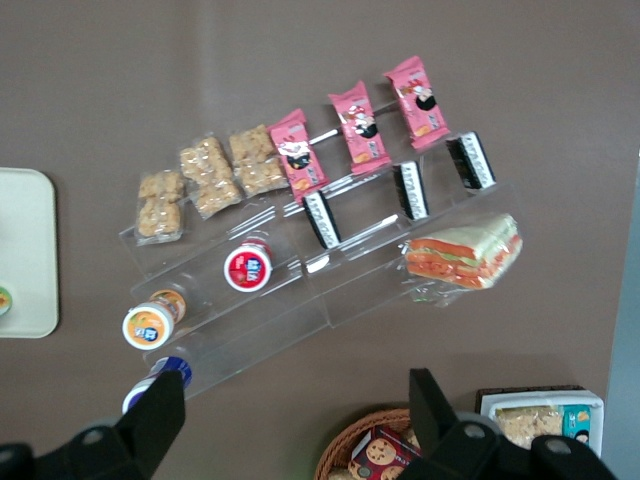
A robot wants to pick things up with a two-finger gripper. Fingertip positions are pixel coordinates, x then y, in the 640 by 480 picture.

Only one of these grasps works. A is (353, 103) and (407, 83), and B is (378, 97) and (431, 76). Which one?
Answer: B

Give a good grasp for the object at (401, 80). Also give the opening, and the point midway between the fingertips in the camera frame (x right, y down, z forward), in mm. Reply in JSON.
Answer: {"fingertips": [[388, 122], [436, 92]], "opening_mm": 87, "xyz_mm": [133, -201, 579]}

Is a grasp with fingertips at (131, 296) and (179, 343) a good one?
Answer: Yes

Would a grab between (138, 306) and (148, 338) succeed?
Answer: No

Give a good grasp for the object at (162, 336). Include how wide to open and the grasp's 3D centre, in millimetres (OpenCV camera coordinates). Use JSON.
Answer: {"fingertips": [[132, 298], [177, 341]], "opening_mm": 78, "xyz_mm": [-215, 101, 488]}

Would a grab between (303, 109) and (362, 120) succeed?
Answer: No

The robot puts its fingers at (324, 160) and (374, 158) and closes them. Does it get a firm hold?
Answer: No

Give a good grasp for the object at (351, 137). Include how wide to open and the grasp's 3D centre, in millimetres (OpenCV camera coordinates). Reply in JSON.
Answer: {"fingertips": [[335, 147], [380, 120]], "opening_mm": 79, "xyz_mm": [50, -159, 576]}

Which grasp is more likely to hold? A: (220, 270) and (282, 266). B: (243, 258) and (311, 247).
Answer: A

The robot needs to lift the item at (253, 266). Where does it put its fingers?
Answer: [[224, 248], [276, 279]]

